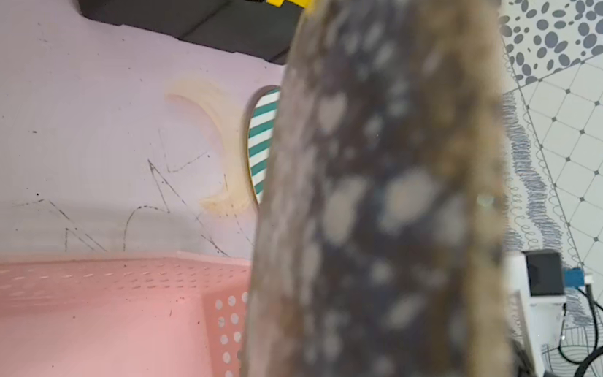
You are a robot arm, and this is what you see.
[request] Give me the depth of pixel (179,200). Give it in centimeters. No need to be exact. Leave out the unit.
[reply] 46
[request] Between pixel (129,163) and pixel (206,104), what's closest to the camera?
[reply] pixel (129,163)
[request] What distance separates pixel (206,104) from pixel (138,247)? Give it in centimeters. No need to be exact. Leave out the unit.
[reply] 19
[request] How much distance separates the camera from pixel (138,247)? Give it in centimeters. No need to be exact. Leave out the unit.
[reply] 41
